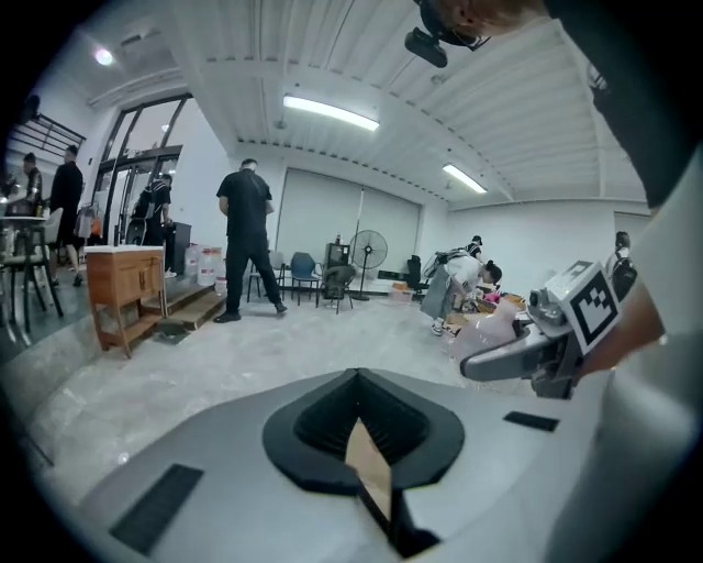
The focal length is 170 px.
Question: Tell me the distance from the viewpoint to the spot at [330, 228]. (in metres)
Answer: 3.46 meters

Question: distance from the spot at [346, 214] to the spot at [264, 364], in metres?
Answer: 3.27 meters

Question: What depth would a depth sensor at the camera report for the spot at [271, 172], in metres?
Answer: 2.73 meters

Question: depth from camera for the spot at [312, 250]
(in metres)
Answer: 3.44 meters

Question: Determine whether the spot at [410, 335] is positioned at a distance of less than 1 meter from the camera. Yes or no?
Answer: No

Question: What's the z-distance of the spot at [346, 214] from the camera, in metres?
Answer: 3.50 meters

